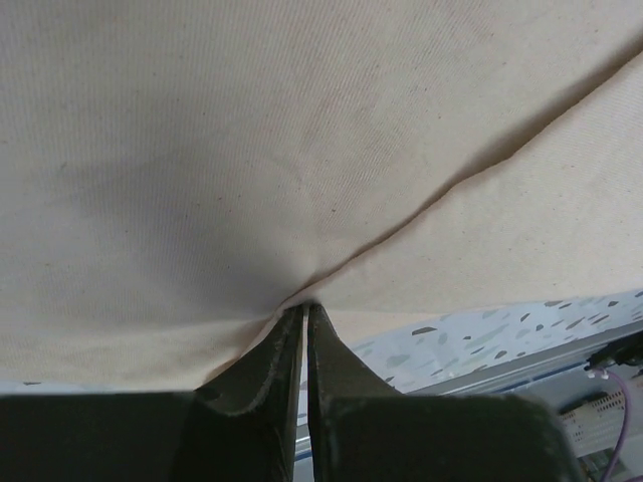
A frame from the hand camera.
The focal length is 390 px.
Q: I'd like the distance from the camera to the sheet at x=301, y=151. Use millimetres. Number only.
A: 92
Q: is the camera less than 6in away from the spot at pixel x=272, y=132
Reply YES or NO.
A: YES
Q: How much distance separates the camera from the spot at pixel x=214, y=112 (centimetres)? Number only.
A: 7.9
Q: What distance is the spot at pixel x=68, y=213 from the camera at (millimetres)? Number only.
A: 86
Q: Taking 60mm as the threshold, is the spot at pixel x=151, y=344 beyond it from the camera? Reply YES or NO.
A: YES
